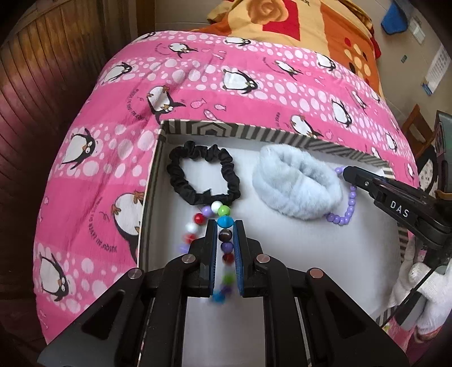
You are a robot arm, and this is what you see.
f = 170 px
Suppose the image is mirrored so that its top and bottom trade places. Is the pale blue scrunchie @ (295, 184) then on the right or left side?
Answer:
right
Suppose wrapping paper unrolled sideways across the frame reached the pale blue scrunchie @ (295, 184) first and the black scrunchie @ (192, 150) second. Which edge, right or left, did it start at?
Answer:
right
